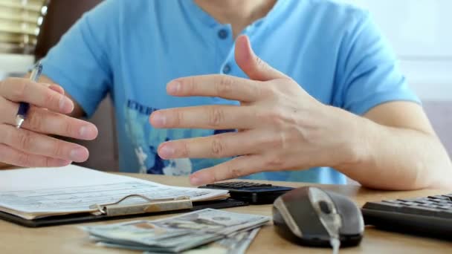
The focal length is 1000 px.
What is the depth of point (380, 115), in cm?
113.7
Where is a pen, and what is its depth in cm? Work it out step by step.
Position in the image: (26, 105)
Opposite edges: (17, 128), (39, 62)
Apparent size = √((39 - 17)² + (128 - 62)²) = 70 px
Physical size ≈ 6.5 cm
Distance = focal length × physical size / apparent size = 1000 × 6.5 / 70 = 92.9 cm
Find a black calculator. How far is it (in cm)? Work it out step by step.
Position in the image: (250, 191)
Opposite edges: (199, 186), (293, 189)
Apparent size = √((293 - 199)² + (189 - 186)²) = 94 px
Physical size ≈ 8.3 cm
Distance = focal length × physical size / apparent size = 1000 × 8.3 / 94 = 88.3 cm
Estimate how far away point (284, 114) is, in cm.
87.6
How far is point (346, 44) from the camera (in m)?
1.232
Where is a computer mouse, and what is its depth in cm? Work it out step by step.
Position in the image: (317, 217)
Opposite edges: (273, 209), (363, 226)
Apparent size = √((363 - 273)² + (226 - 209)²) = 92 px
Physical size ≈ 6.5 cm
Distance = focal length × physical size / apparent size = 1000 × 6.5 / 92 = 70.7 cm
